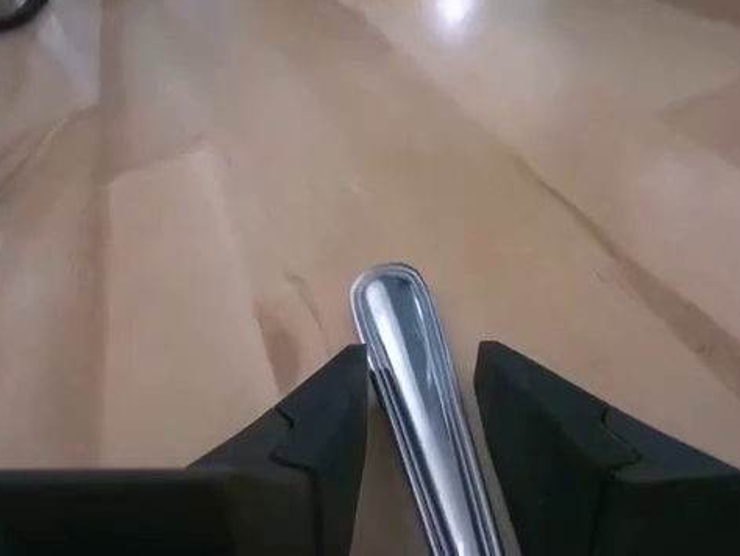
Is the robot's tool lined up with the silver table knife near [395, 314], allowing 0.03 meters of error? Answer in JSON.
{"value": true}

